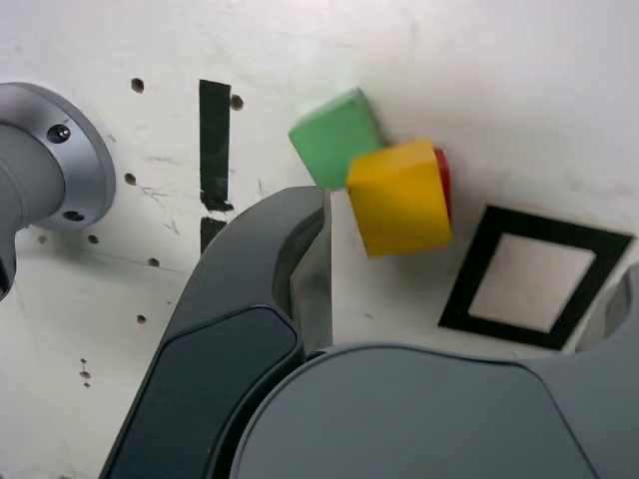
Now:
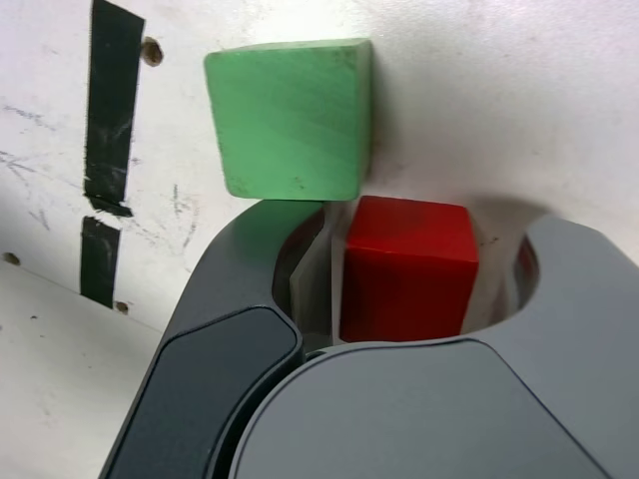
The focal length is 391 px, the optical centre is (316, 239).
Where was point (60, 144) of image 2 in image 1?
[183, 172]
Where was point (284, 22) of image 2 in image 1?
[310, 67]
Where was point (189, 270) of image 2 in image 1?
hidden
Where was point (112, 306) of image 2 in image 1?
hidden
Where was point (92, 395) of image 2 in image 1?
hidden
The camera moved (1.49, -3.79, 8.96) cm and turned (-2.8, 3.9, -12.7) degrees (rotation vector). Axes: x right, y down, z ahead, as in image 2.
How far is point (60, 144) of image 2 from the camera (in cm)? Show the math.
In image 1: (183, 172)
Lens distortion: small
Without the rotation = (183, 172) rotated by (2.8, -3.9, 12.7) degrees = (172, 119)
Disparity in x = 172 − 60 = 112 px
Pixels from centre = 172 − 316 = -144 px
Depth = (focal length × move right − pixels from centre × move ahead) ÷ disparity = (391 × 1.49 − (-144) × 8.96) ÷ 112 = (582.59 − (-1290.24)) ÷ 112 = 1872.83 ÷ 112 = 16.7 cm
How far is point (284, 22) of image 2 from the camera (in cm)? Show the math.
In image 1: (310, 67)
Lens distortion: small
Without the rotation = (310, 67) rotated by (2.8, -3.9, 12.7) degrees = (324, 44)
Disparity in x = 324 − 284 = 40 px
Pixels from centre = 324 − 316 = 8 px
Depth = (focal length × move right − pixels from centre × move ahead) ÷ disparity = (391 × 1.49 − 8 × 8.96) ÷ 40 = (582.59 − 71.68) ÷ 40 = 510.91 ÷ 40 = 12.8 cm
